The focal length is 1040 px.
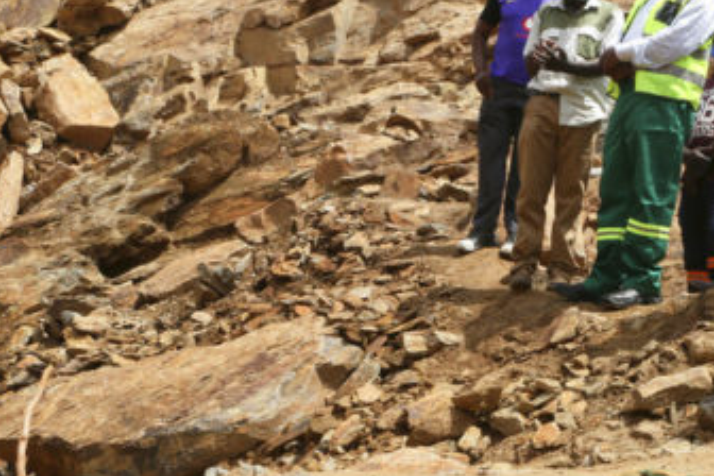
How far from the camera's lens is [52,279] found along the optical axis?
747 cm

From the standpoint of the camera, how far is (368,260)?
6.41m

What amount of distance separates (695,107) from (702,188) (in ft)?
1.90

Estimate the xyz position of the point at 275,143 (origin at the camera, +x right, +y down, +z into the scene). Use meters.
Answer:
(-0.64, -0.75, 8.65)

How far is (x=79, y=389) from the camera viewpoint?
5078 millimetres

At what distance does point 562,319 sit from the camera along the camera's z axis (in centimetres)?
477

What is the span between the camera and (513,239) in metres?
6.09

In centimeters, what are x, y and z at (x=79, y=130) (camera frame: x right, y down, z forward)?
(-269, -103, 1082)

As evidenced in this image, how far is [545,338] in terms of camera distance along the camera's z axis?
15.5ft

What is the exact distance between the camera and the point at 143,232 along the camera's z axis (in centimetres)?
803

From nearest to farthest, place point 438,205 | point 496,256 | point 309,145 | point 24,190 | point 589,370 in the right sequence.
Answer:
point 589,370 → point 496,256 → point 438,205 → point 309,145 → point 24,190

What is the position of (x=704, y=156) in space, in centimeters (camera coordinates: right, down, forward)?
(171, -41, 503)

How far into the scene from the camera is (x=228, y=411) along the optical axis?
4565 mm

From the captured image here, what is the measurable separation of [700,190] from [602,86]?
730 millimetres

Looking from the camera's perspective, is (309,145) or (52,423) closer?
(52,423)

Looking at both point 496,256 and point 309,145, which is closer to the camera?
point 496,256

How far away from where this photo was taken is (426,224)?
682cm

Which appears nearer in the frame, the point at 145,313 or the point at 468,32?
the point at 145,313

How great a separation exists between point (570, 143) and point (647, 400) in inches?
75.2

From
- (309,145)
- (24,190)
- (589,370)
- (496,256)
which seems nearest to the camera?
(589,370)

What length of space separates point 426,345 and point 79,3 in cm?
886

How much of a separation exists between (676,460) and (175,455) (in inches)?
85.7

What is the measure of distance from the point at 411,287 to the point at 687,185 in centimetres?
161
